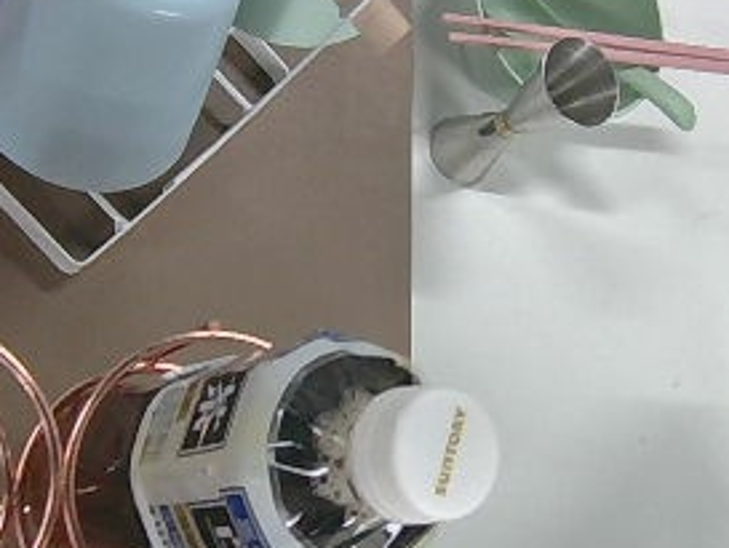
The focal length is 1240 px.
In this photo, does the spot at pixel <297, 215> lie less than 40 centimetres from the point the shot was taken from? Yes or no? No
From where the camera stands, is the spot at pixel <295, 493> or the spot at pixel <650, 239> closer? spot at pixel <295, 493>
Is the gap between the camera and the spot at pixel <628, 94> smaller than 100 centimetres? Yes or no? Yes
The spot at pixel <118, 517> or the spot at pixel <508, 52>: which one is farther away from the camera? spot at pixel <508, 52>
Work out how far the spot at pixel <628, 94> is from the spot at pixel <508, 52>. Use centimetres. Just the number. 7.4
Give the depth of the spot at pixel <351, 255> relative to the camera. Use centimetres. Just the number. 54.6
